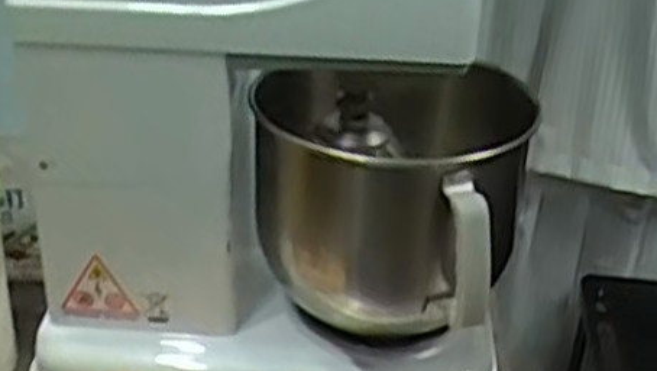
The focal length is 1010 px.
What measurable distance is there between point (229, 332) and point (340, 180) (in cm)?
19.7

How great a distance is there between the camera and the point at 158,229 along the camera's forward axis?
848mm

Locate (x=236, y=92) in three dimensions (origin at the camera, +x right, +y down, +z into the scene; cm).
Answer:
(-7.5, -7.6, 82.3)

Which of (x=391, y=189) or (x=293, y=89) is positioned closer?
(x=391, y=189)

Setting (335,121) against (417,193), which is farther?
(335,121)

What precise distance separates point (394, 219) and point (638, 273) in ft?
4.63

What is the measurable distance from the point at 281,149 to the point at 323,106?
0.08 meters

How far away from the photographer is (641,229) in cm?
194.5

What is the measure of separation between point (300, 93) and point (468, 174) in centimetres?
18.4

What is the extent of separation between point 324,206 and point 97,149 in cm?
20.0

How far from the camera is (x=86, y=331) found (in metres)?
0.88

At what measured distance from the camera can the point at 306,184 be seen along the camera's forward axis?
804mm

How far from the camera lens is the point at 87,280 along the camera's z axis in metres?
0.88

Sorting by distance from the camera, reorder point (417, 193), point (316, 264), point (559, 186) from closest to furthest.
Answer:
point (417, 193) → point (316, 264) → point (559, 186)

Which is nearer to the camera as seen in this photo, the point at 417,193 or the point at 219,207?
the point at 417,193

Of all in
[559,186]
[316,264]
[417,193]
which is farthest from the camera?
[559,186]

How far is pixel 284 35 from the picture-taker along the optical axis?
0.76 m

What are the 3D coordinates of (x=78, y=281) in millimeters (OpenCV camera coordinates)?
(-217, 84, 877)

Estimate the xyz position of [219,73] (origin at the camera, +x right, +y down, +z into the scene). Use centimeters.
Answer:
(-8.4, -8.6, 77.7)

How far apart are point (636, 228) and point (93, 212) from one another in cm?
134.8

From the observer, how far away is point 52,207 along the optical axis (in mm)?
846

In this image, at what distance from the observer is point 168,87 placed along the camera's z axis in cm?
79.8

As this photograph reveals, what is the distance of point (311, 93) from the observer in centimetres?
85.4
